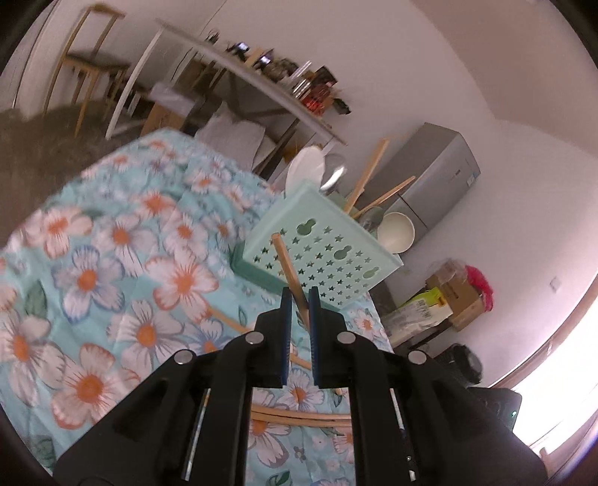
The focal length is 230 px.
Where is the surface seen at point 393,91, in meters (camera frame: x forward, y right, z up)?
(1.913, 0.977, 1.548)

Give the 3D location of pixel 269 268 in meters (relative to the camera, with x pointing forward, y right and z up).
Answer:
(0.282, -0.038, -0.037)

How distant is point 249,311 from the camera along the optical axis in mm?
224

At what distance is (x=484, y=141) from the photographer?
6.564 ft

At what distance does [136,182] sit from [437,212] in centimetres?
241.4

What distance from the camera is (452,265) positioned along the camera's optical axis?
1.505m

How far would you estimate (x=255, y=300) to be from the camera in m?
0.256

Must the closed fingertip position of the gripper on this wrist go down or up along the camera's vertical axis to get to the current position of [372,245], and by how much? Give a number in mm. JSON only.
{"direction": "up", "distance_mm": 25}

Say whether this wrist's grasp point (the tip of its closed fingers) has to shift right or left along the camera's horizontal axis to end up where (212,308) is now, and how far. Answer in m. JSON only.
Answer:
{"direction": "left", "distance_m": 0.083}

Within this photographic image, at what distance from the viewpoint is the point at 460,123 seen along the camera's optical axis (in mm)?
2067

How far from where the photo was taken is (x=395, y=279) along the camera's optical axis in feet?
7.582

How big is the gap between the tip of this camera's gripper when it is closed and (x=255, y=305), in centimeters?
13.3

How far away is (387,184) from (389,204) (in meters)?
0.271

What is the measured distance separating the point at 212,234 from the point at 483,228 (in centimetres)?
230.6

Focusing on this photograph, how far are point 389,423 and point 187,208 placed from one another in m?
0.282

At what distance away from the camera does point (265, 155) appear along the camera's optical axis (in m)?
1.573

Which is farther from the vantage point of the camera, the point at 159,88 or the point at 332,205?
the point at 159,88

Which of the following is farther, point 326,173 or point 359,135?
point 359,135

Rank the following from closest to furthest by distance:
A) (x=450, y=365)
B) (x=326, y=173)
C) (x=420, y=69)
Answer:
(x=326, y=173) → (x=450, y=365) → (x=420, y=69)

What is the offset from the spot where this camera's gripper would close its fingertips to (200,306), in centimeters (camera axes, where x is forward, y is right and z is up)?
(6.4, -9.4, -3.0)

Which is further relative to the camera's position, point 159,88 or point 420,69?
point 420,69

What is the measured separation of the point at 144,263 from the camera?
172 millimetres

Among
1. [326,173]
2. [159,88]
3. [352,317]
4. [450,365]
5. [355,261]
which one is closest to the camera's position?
[326,173]

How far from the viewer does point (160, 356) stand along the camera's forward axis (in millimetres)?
133

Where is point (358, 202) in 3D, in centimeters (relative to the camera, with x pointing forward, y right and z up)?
(238.5, 61.6, 38.2)

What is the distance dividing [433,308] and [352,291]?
4.647 ft

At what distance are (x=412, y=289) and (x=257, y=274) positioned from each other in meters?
2.199
